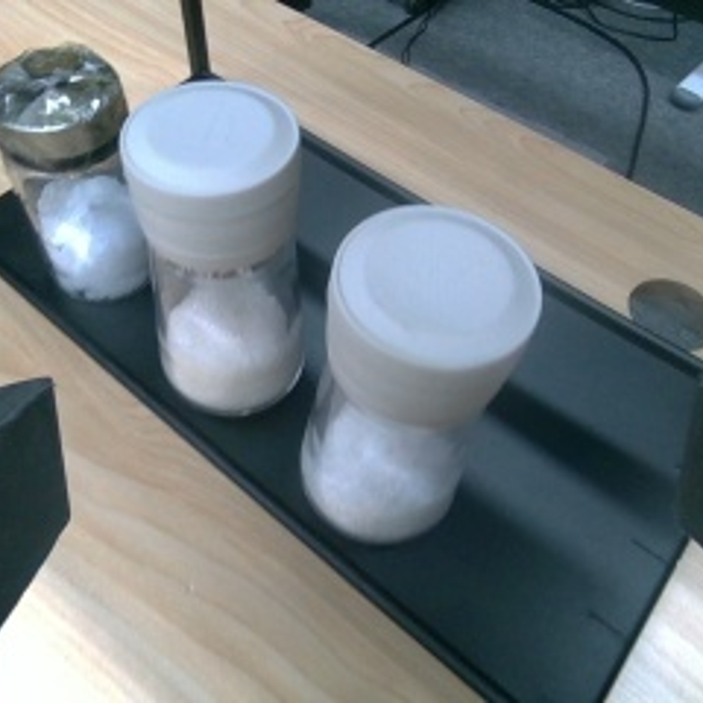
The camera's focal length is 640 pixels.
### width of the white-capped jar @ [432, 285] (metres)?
0.056m

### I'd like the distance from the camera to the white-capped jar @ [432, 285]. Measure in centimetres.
19.4cm

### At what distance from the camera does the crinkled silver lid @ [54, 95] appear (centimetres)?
26.6cm

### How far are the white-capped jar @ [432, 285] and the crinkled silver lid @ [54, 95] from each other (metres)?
0.184m

